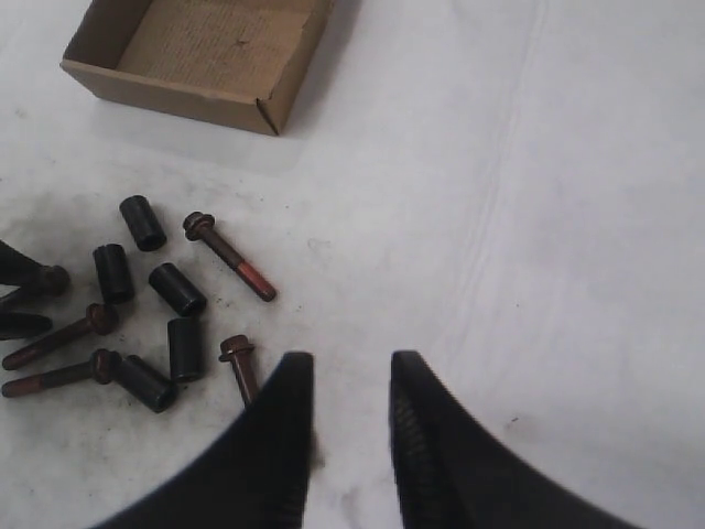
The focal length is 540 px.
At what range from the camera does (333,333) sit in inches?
12.12

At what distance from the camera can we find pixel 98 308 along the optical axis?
323 mm

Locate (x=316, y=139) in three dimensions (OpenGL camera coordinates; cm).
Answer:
(-2.5, 6.7, -35.8)

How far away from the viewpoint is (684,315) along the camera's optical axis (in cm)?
27.9

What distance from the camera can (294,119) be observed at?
0.37 m

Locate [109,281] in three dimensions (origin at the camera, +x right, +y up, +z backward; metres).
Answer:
(-0.147, -0.025, -0.327)

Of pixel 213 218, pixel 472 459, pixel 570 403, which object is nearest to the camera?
pixel 472 459

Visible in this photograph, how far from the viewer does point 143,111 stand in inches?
15.41

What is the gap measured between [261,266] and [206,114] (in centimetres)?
11.4

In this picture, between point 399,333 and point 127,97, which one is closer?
point 399,333

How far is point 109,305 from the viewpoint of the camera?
332 millimetres

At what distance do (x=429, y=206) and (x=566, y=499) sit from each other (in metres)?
0.27

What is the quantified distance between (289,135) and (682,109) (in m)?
0.24

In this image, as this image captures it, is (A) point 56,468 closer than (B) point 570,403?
No

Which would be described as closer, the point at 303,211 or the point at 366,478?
the point at 366,478

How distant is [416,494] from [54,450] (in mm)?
296

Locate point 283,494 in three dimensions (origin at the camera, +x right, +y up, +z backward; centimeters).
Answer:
(-0.9, -3.4, -7.3)

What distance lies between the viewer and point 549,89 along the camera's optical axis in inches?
13.45

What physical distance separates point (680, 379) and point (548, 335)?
0.209 ft

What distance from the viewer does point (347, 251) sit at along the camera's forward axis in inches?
12.78

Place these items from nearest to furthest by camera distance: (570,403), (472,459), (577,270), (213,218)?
1. (472,459)
2. (570,403)
3. (577,270)
4. (213,218)

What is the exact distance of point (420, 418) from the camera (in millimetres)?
88

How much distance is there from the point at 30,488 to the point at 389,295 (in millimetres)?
229
